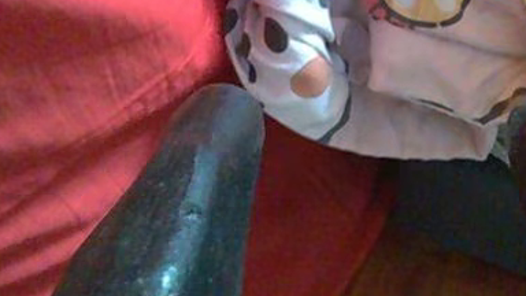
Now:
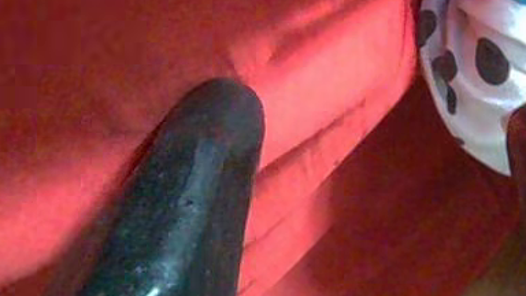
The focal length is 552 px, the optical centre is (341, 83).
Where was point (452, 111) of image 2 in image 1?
[253, 81]
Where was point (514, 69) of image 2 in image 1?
[292, 38]
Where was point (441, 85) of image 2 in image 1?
[243, 63]
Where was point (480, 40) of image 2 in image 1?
[265, 20]
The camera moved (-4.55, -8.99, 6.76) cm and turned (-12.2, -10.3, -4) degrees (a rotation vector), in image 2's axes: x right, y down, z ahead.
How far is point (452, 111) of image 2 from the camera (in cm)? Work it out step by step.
Match in image 1: (253, 81)
Lens distortion: small
Without the rotation = (253, 81) rotated by (12.2, 10.3, 4) degrees = (357, -41)
Parallax in y = -41 − 111 = -152 px
Pixels from centre = -41 − 83 = -124 px
Depth = (focal length × move down − pixels from centre × move ahead) ÷ parallax = (552 × (-8.99) − (-124) × 6.76) ÷ (-152) = (-4962.48 − (-838.24)) ÷ (-152) = -4124.24 ÷ (-152) = 27.1 cm
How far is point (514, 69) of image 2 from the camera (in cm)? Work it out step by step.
Match in image 1: (292, 38)
Lens distortion: small
Without the rotation = (292, 38) rotated by (12.2, 10.3, 4) degrees = (400, -85)
Parallax in y = -85 − 69 = -154 px
Pixels from centre = -85 − 83 = -168 px
Depth = (focal length × move down − pixels from centre × move ahead) ÷ parallax = (552 × (-8.99) − (-168) × 6.76) ÷ (-154) = (-4962.48 − (-1135.68)) ÷ (-154) = -3826.8 ÷ (-154) = 24.8 cm
